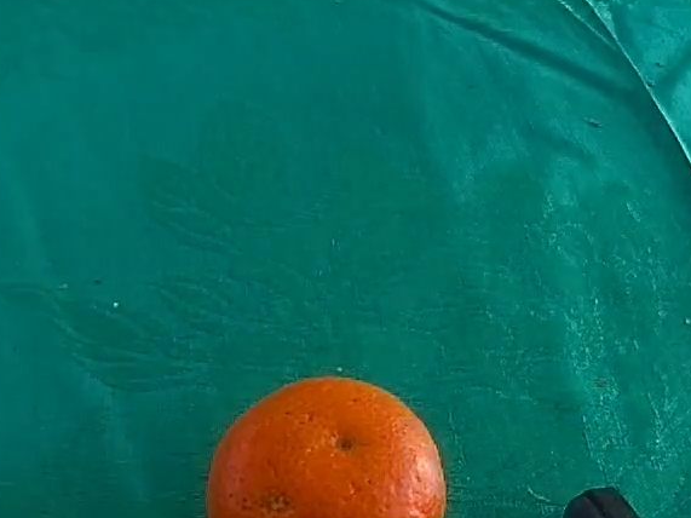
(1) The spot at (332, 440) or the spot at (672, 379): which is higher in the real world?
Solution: The spot at (332, 440)
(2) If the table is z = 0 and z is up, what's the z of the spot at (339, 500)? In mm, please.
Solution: ~24 mm
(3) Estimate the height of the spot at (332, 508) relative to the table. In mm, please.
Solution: ~24 mm
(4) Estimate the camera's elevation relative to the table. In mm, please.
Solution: ~114 mm
